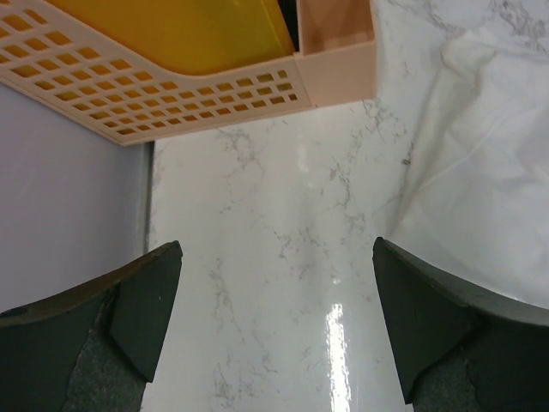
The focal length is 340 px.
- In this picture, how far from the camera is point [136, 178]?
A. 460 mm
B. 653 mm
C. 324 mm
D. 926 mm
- A
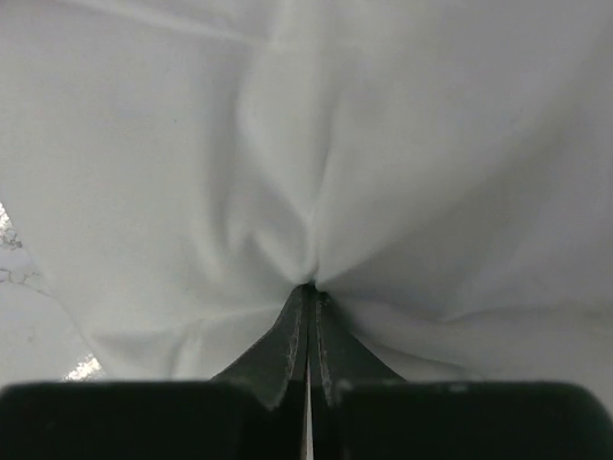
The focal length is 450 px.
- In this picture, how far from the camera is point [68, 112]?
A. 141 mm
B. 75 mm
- A
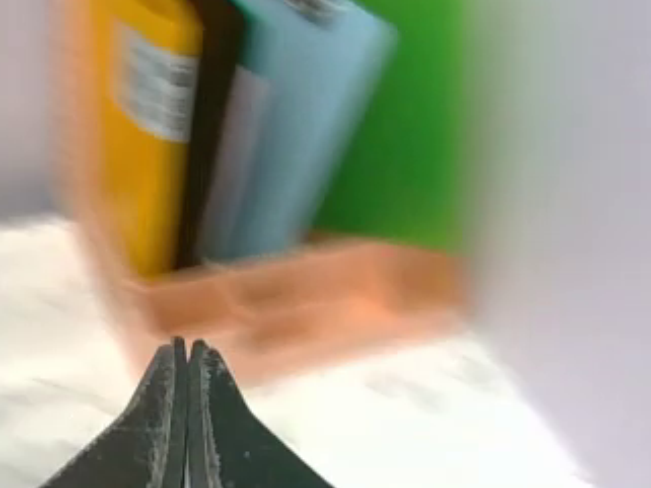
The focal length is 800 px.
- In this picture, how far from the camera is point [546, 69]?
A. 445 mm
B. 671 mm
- B
